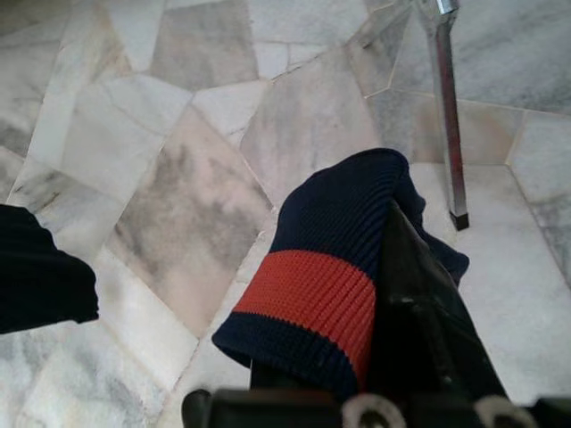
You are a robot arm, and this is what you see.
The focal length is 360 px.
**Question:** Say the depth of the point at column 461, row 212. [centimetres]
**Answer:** about 60.4 centimetres

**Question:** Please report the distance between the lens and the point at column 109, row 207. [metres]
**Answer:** about 0.829 metres

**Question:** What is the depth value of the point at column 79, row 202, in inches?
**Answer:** about 33.6 inches

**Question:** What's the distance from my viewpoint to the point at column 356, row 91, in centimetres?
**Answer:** about 74.9 centimetres

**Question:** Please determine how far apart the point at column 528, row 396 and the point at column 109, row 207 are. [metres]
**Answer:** about 0.874 metres

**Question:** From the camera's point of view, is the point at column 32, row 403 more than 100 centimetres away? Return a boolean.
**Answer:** false

